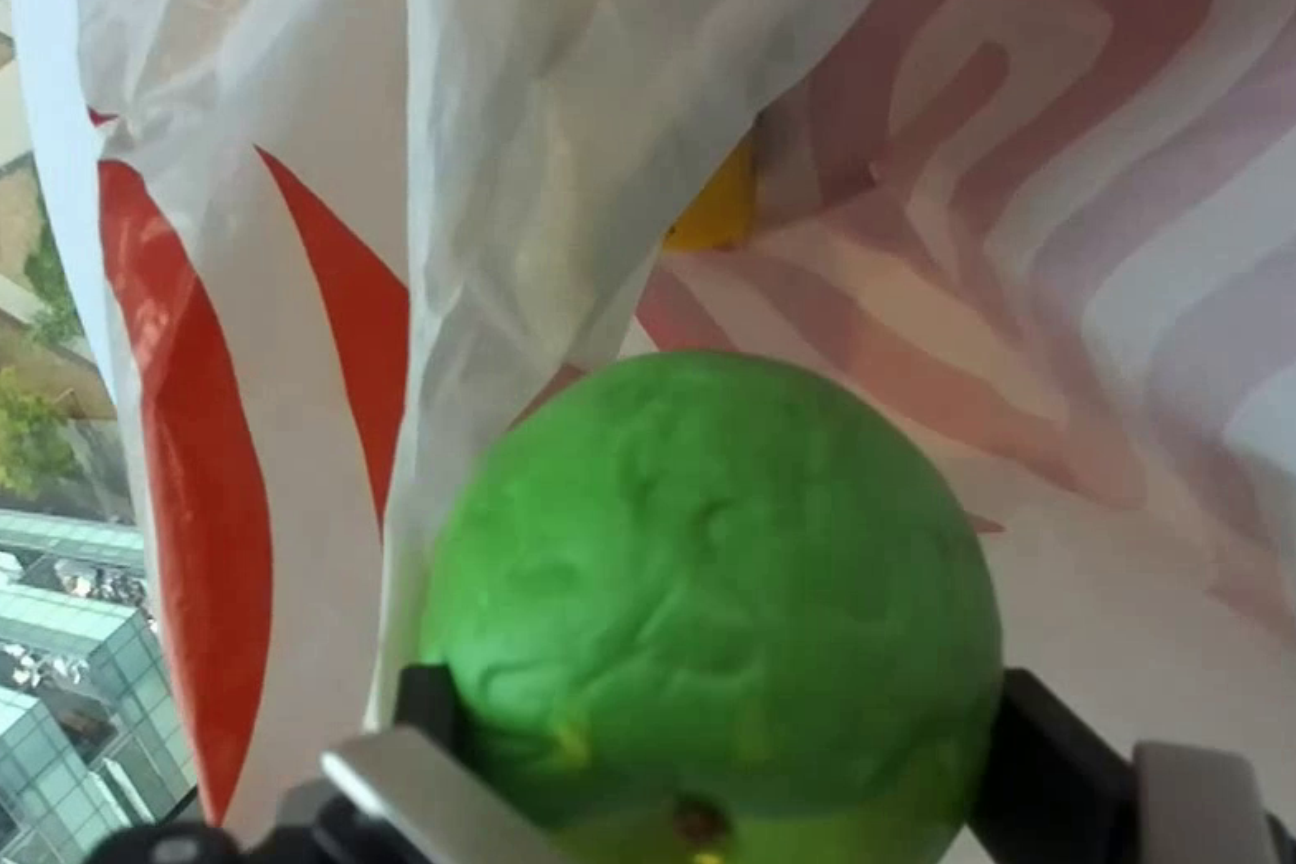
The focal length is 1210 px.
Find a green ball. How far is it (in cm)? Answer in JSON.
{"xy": [711, 617], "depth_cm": 12.8}
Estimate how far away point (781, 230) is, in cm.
34.3
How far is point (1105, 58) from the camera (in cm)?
25.7
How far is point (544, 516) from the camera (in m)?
0.140
